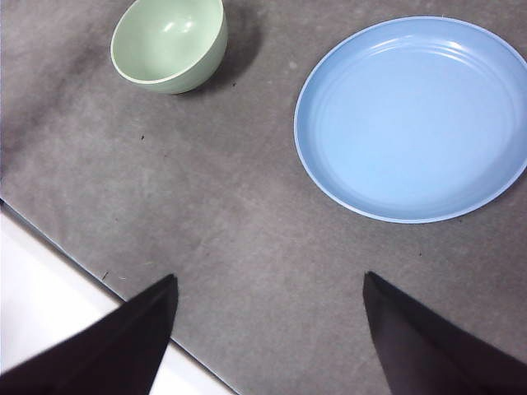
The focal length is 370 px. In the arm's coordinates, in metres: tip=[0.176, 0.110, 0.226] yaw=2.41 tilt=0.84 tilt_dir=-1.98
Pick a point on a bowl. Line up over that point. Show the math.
Bowl: pixel (170, 43)
Going straight down, the gripper lands at: (351, 329)
Offset right in the image ≈ -0.186 m
Offset up in the image ≈ 0.328 m
Image right, in the arm's axes = (cos(yaw), sin(yaw)) = (cos(2.41), sin(2.41)) = (-0.744, 0.668)
Image up, in the arm's axes = (-sin(yaw), cos(yaw)) = (-0.668, -0.744)
Move = offset right * image right + offset up * image up = -0.186 * (-0.744, 0.668) + 0.328 * (-0.668, -0.744) = (-0.081, -0.368) m
New position = tip + move = (0.176, 0.110) + (-0.081, -0.368) = (0.095, -0.258) m
Distance to move = sqrt((-0.081)^2 + (-0.368)^2) = 0.377 m
Lined up before the move (within 0.02 m)? 0.377 >= 0.02, so no
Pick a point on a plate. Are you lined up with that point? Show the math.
Plate: pixel (412, 118)
Going straight down, the gripper lands at: (351, 329)
Offset right in the image ≈ 0.071 m
Offset up in the image ≈ 0.182 m
Image right, in the arm's axes = (cos(yaw), sin(yaw)) = (cos(2.41), sin(2.41)) = (-0.744, 0.668)
Image up, in the arm's axes = (-sin(yaw), cos(yaw)) = (-0.668, -0.744)
Move = offset right * image right + offset up * image up = 0.071 * (-0.744, 0.668) + 0.182 * (-0.668, -0.744) = (-0.174, -0.088) m
New position = tip + move = (0.176, 0.110) + (-0.174, -0.088) = (0.002, 0.022) m
Distance to move = sqrt((-0.174)^2 + (-0.088)^2) = 0.195 m
Lined up (within 0.02 m)? 0.195 >= 0.02, so no
